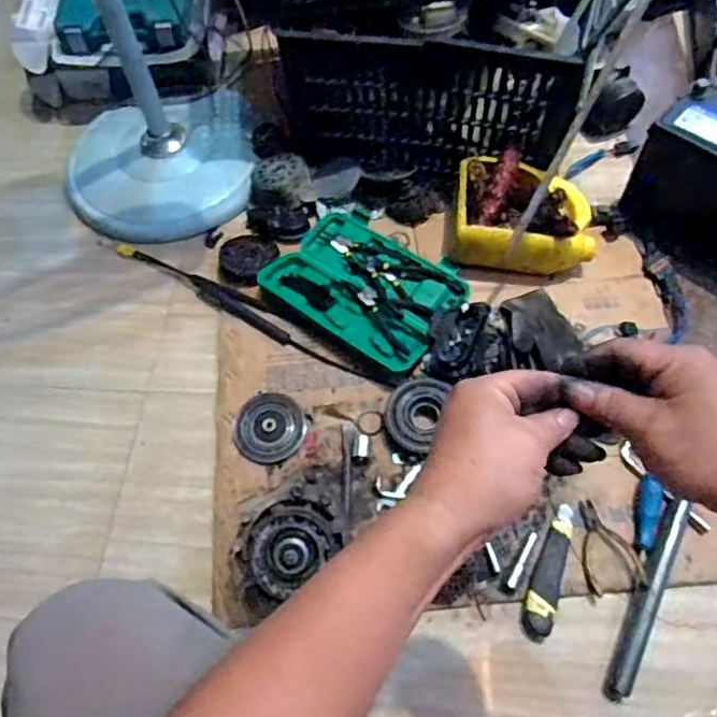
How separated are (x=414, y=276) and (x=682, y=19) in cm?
86.6

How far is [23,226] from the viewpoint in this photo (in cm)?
115.1

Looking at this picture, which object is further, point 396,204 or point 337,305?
point 396,204

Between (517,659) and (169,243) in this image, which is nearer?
(517,659)

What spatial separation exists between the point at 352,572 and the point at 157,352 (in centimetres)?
76.7

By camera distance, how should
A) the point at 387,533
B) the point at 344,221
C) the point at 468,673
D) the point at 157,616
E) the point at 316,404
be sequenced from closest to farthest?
the point at 387,533, the point at 157,616, the point at 468,673, the point at 316,404, the point at 344,221

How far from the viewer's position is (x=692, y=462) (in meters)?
0.34

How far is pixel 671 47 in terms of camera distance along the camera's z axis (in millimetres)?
1292

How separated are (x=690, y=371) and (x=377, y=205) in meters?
0.81

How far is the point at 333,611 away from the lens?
31.2 centimetres

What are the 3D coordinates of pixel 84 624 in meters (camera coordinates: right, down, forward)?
(-0.155, 0.149, 0.360)

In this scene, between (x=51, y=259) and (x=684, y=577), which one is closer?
(x=684, y=577)

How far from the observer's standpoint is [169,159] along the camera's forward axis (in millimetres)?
1157

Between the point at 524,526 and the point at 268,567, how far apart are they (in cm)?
35.9

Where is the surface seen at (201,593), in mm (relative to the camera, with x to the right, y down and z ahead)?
(-204, 304, 826)

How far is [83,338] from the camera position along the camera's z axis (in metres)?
1.03

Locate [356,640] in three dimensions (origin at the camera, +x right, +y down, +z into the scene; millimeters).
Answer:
(-1, 134, 307)

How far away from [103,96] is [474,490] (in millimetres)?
1351

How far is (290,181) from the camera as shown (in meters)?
1.07

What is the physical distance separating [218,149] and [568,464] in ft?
3.25

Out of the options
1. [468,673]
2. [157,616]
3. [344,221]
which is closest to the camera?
[157,616]

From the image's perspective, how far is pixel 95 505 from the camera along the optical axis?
2.950ft

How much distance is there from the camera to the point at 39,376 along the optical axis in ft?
3.28
